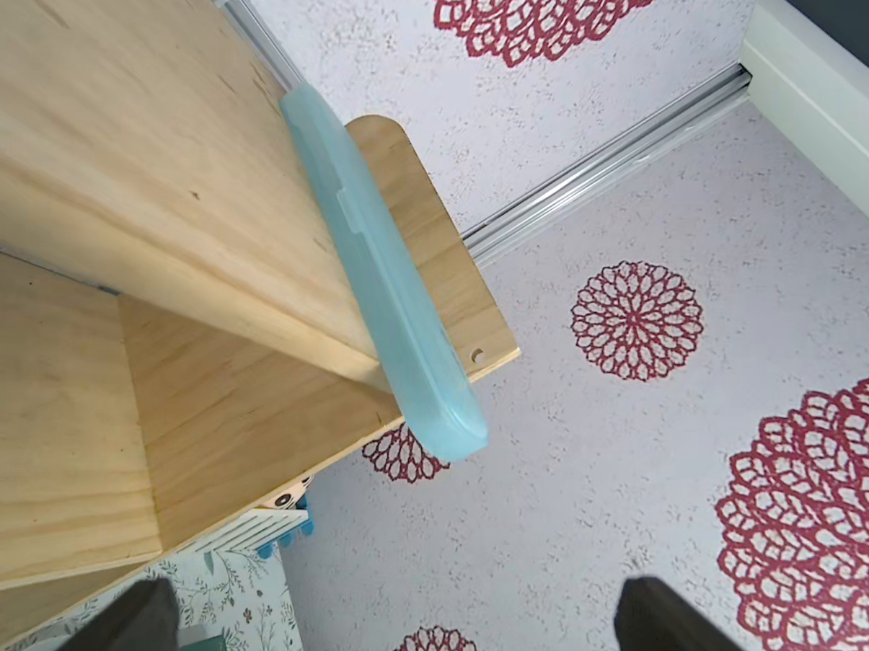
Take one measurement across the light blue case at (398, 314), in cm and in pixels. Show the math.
Real size ≈ 20.9 cm
Endpoints: (295, 89), (463, 457)
Size in pixels = sqrt((463 - 295)^2 + (457 - 89)^2) = 405 px
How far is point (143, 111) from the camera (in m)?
0.124
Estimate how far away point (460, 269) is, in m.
0.291
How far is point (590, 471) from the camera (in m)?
0.674
